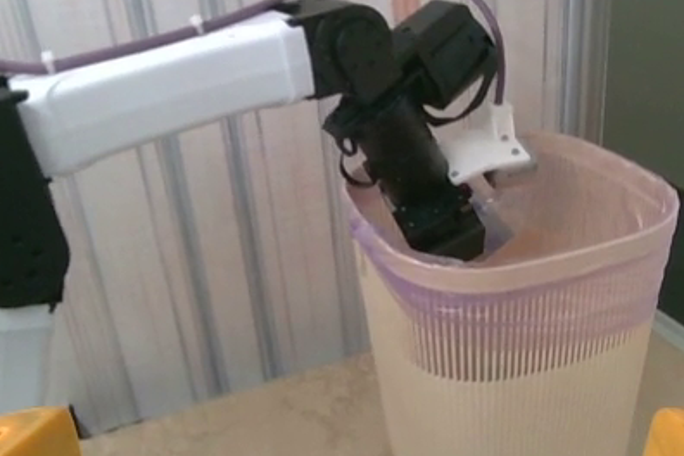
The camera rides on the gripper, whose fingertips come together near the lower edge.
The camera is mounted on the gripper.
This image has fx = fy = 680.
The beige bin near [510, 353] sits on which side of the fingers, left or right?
right
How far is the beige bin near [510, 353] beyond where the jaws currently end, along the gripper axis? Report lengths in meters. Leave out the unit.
0.324
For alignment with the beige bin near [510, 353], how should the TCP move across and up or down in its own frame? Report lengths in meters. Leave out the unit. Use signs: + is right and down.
[0.109, 0.254]
